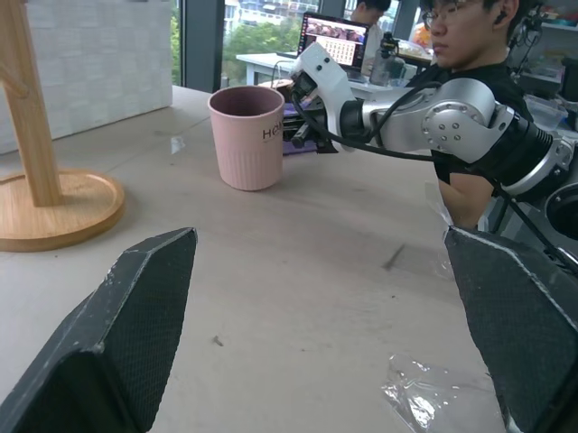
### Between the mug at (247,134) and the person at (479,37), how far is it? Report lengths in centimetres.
Straight line: 66.2 cm.

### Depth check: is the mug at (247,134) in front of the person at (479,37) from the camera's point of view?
yes

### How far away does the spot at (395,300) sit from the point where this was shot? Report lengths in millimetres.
297 mm, roughly.

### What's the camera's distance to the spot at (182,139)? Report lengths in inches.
Its depth is about 20.9 in.

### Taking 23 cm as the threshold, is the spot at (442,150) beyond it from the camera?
yes

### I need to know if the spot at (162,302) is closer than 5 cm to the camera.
no

